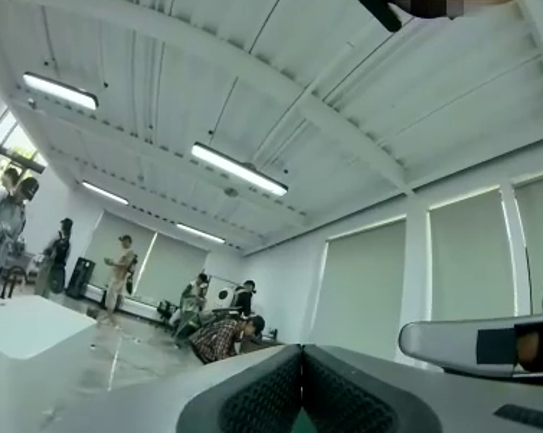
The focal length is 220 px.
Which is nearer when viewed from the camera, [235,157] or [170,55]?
[170,55]

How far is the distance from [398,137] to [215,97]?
6.108 feet

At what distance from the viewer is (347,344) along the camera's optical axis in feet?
7.74

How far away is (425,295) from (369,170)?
155.3 centimetres

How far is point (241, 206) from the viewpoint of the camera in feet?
13.91

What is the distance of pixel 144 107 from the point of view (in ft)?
7.88

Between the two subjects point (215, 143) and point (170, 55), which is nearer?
point (170, 55)

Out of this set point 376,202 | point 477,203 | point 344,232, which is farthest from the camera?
point 344,232

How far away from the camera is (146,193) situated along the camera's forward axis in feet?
15.10

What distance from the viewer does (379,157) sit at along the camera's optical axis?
204.2 centimetres

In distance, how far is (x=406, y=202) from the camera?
2366 millimetres

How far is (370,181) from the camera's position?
2.63 meters

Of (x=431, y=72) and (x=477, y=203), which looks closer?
(x=431, y=72)

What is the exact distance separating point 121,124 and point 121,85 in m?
0.77

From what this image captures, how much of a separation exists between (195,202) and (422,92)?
4289 mm

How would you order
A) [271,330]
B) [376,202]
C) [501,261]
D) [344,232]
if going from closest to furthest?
1. [501,261]
2. [376,202]
3. [344,232]
4. [271,330]

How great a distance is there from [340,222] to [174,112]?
2.77 metres

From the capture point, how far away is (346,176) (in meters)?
2.67

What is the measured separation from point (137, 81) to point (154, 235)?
3583mm

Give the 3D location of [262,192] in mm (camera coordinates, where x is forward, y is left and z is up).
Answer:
(3536, 142, 396)

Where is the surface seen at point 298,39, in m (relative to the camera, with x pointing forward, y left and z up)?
(1.431, -0.169, 1.350)

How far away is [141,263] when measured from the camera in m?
4.61

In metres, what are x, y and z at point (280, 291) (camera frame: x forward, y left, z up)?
(4.023, -0.148, -1.436)
